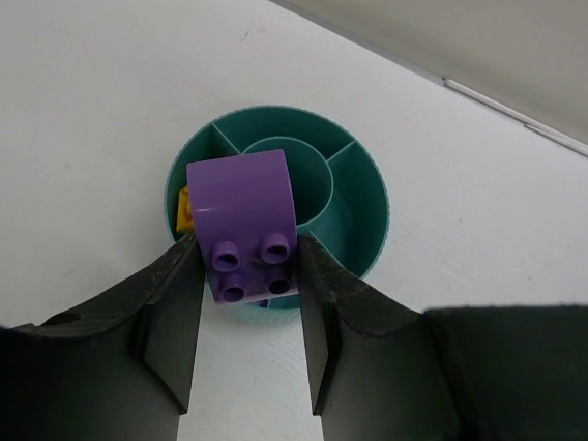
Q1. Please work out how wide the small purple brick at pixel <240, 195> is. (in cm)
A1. around 3.2 cm

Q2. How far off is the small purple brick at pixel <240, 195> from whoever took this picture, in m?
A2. around 0.127 m

